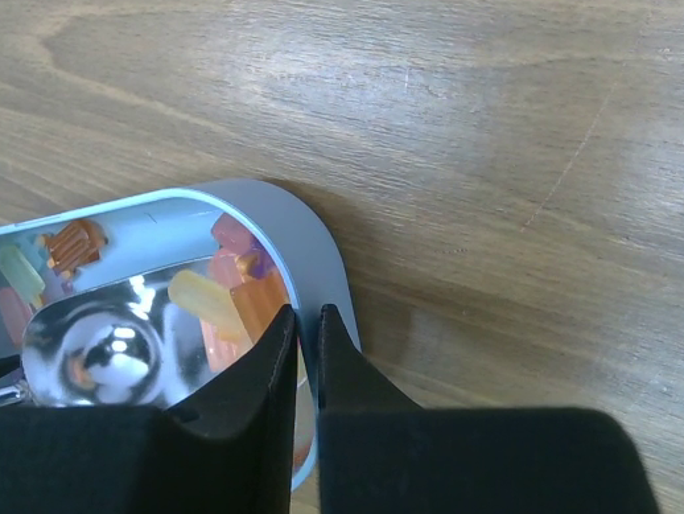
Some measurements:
Judging by eye, point (391, 320) is one hundred seventy-eight millimetres from the camera.
The distance from the camera to point (398, 275) is one hundred seventy-three millimetres.
The camera depth at point (586, 188) is one hundred forty-four millimetres.
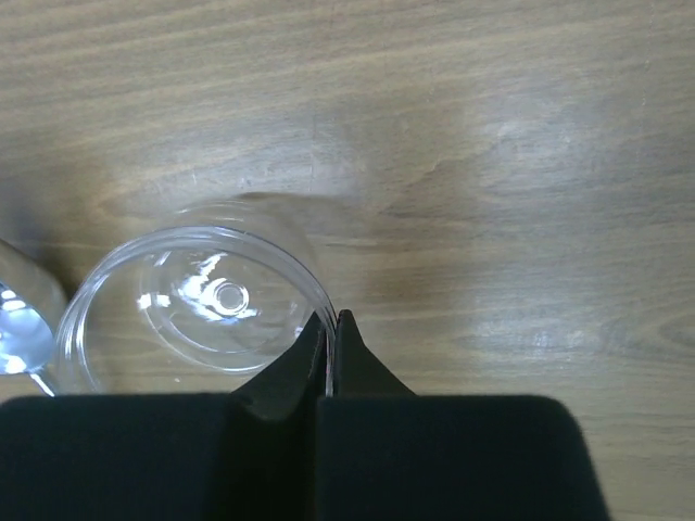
Judging by eye, point (440, 88) is one hundred sixty millimetres from the camera.
The distance from the camera to point (662, 141) is one hundred fifty millimetres.
The camera depth at point (290, 321) is one hundred ninety-one millimetres.
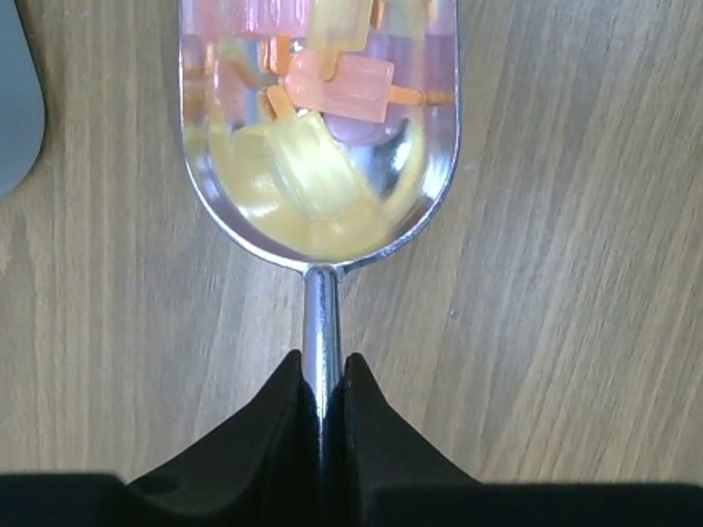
Judging by eye, point (618, 114) is two hundred twenty-six millimetres from the camera.
The distance from the camera to point (486, 298) is two hundred forty-seven millimetres.
The camera depth at point (665, 4) is two hundred fifteen millimetres.
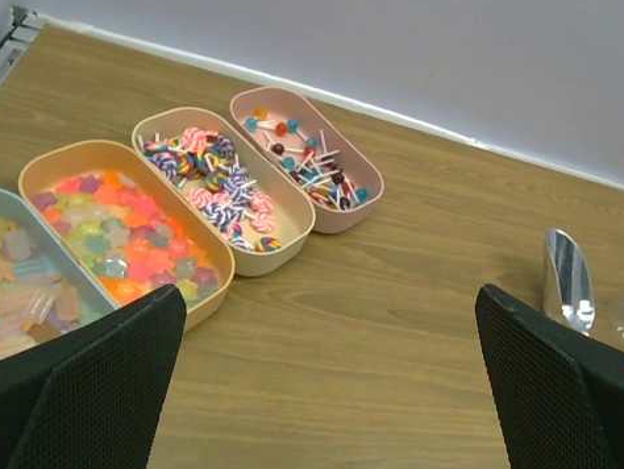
Judging by eye, point (24, 311) is three hundred eighty-eight millimetres from the camera.
The distance from the camera to point (161, 427) is three hundred seventy-eight millimetres.
The camera depth at point (283, 198) is five hundred twenty-four millimetres.
